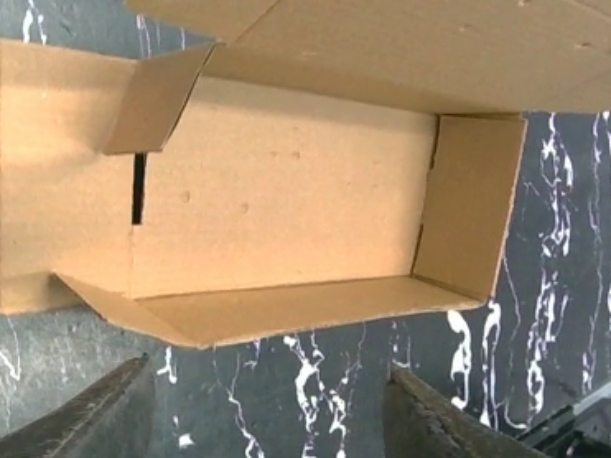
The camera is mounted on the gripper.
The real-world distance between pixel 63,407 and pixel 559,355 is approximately 49.1 centimeters.
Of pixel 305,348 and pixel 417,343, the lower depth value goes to pixel 305,348.
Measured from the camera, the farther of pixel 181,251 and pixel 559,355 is pixel 559,355.
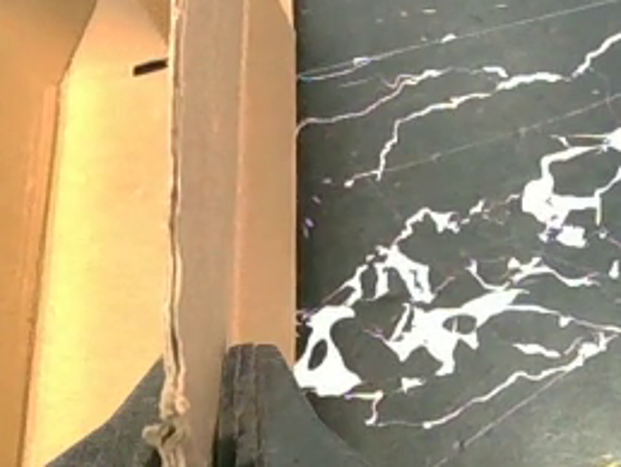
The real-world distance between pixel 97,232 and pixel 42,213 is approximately 2.2 centimeters.
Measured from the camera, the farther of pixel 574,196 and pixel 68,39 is pixel 68,39.
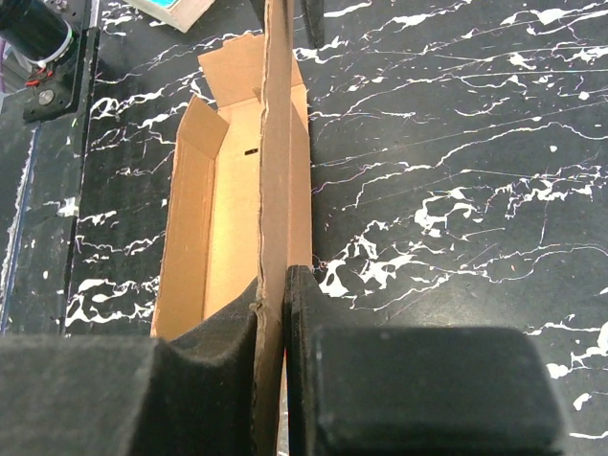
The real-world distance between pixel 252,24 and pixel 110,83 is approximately 17.3 centimeters.
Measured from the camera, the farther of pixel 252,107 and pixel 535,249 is pixel 252,107.
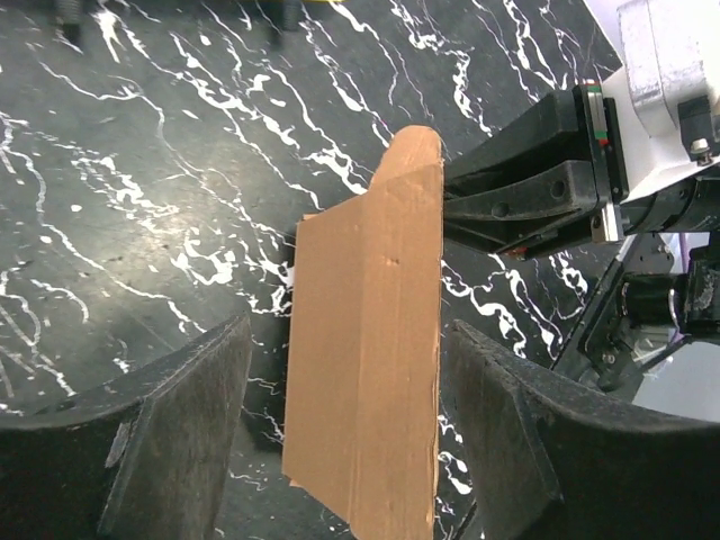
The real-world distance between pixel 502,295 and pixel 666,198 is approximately 22.4 centimeters.
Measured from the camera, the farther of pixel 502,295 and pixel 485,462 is pixel 502,295.
